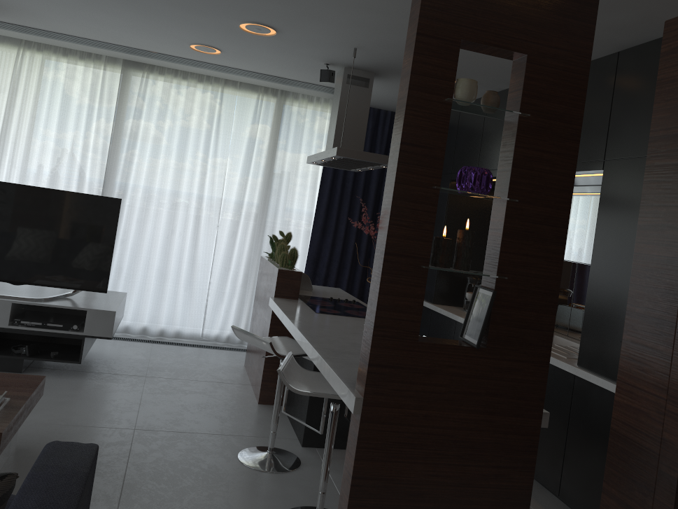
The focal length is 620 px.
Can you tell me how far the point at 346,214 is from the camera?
20.5ft

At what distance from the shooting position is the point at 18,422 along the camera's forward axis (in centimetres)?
279

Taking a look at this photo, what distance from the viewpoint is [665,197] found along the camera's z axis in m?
2.81

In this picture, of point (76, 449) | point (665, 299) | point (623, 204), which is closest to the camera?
point (76, 449)

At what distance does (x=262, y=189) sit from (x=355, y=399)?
4103mm

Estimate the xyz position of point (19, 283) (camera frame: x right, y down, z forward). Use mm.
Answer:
(-2268, 207, 4407)

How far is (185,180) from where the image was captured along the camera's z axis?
5940mm

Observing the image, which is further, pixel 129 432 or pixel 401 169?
pixel 129 432

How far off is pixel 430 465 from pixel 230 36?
10.5 ft

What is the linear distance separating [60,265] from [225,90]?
2.40 metres

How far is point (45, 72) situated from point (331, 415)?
4440 millimetres

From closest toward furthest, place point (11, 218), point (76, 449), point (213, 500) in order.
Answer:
point (76, 449), point (213, 500), point (11, 218)

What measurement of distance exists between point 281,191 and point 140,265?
5.03 ft

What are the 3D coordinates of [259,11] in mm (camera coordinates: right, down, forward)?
(-480, -1471, 3633)

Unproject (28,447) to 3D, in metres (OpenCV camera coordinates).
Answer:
(-1.58, 0.97, 3.22)

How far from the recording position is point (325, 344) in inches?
121

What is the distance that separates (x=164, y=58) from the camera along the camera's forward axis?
5292 mm

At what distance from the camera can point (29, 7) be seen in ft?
14.0

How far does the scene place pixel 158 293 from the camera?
5913 millimetres

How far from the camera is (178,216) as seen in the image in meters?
5.93

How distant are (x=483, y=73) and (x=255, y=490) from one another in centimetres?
307

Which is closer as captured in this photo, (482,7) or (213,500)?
(482,7)

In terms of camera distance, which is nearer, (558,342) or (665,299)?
(665,299)
